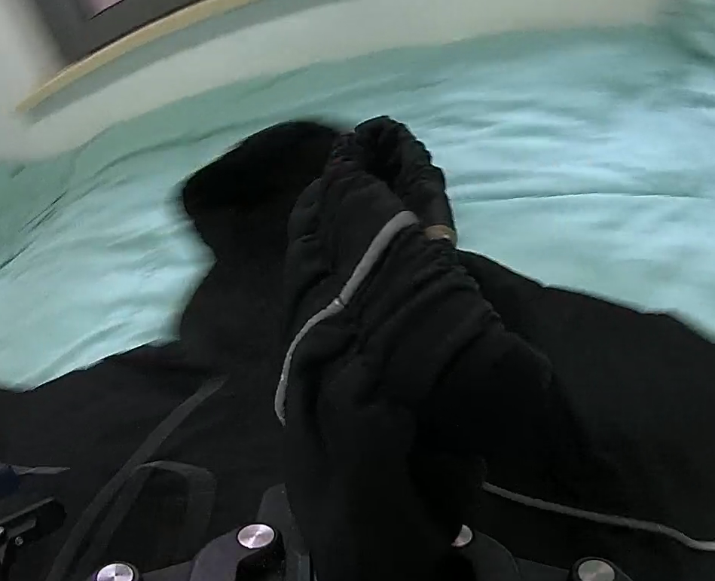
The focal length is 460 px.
Question: quick check: pixel (498, 17) or pixel (499, 362) closer to cam? Answer in JSON.
Answer: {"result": "pixel (499, 362)"}

Question: Pixel (273, 8) from pixel (498, 17), distance? Give it in meters. Answer in JSON.
Answer: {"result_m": 0.353}

Question: How much distance separates the camera from pixel (612, 67)? Give it in meters. Answer in JSON.
Answer: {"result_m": 0.545}

Question: How far into the scene is pixel (80, 15), counting from the camera? Give it in meters. Answer in JSON.
Answer: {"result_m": 0.694}

Question: For my depth test, please say which of pixel (440, 420) and pixel (273, 8) is the farther object. Answer in JSON.
Answer: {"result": "pixel (273, 8)"}

